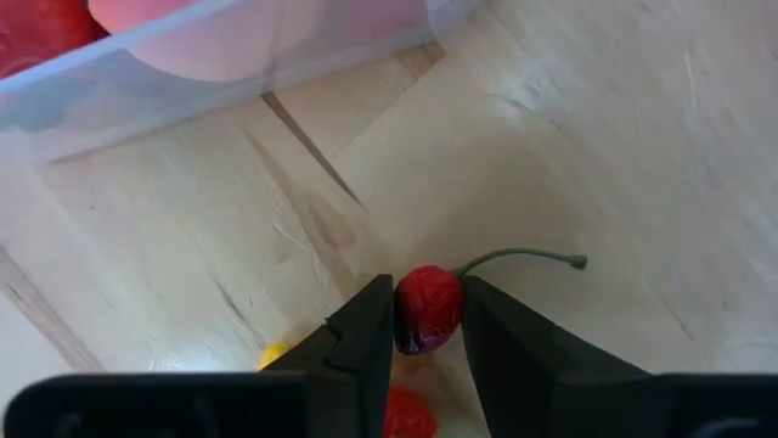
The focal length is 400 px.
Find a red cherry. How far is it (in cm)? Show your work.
Position in the image: (428, 296)
Edges: (429, 265), (429, 351)
Size in the image = 351 - 265 = 86 px
Real size ~ 2.2 cm
Distance from the camera = focal length * real size / size in the image = 400 * 2.2 / 86 = 10.2 cm
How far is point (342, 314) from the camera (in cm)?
7.9
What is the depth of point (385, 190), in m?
0.11
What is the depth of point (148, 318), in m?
0.14
